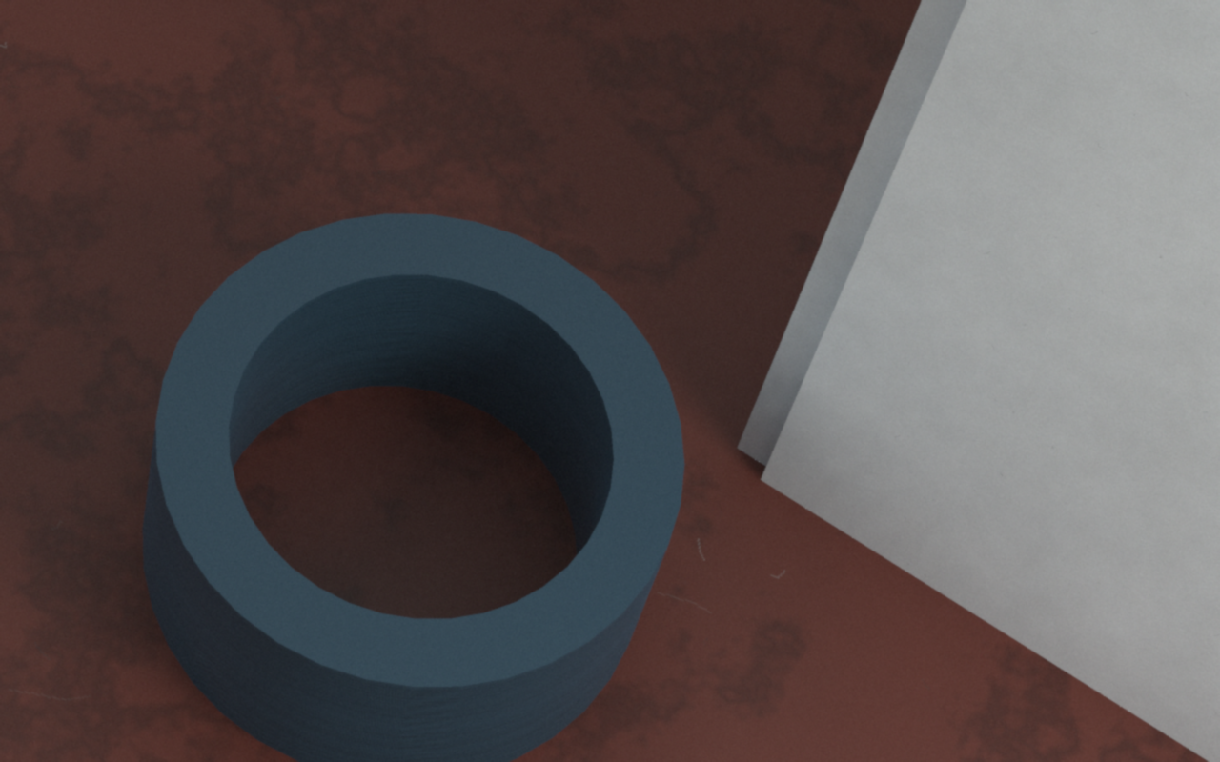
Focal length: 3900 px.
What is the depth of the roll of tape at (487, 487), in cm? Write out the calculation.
Physical span ≈ 10.5 cm
Edges: (148, 487), (681, 487)
Apparent span = 681 - 148 = 533 px
Depth = focal length · physical span / apparent span = 3900 · 10.5 / 533 = 76.8 cm
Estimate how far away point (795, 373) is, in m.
0.796
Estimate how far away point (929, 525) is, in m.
0.804
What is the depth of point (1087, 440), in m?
0.749
